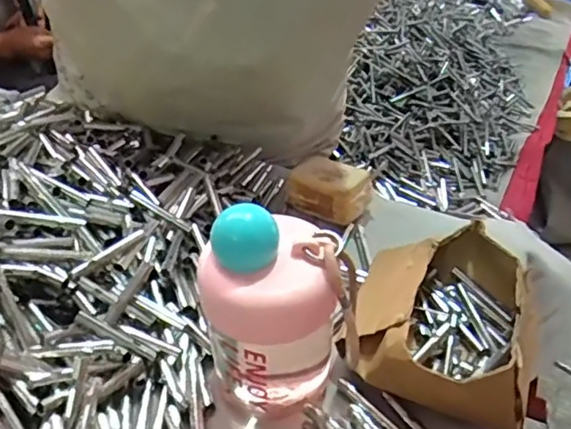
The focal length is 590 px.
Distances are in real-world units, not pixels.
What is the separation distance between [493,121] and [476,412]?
3.076ft

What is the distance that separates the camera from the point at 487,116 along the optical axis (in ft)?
3.960

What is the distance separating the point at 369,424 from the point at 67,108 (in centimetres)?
56.0

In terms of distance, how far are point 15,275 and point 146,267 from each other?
9.3cm

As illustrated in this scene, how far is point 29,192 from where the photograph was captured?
520mm

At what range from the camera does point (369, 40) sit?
113.0 centimetres

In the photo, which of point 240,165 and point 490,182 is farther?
point 490,182

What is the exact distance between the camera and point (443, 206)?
3.122 feet

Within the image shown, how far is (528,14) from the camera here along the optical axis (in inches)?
81.25

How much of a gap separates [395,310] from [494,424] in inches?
4.08

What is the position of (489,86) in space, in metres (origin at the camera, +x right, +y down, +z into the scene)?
(0.475, -0.298, 1.324)

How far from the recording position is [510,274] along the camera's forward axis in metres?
0.515

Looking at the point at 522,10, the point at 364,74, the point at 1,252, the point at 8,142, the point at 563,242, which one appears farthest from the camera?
the point at 522,10

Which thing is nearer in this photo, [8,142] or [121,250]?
[121,250]

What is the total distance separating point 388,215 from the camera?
2.050 ft

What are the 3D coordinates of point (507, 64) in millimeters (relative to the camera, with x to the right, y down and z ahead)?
(586, -395, 1494)

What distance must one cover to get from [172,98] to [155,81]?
0.082ft

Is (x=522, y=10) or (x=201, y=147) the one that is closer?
(x=201, y=147)

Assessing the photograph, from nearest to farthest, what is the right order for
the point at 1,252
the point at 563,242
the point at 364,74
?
the point at 1,252 < the point at 364,74 < the point at 563,242

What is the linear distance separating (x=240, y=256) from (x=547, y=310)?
387 millimetres

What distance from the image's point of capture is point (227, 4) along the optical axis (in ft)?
1.765

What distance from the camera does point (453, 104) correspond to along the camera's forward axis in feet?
3.765

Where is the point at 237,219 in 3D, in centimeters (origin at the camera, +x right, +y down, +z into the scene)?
(-3.0, 0.3, 37.2)
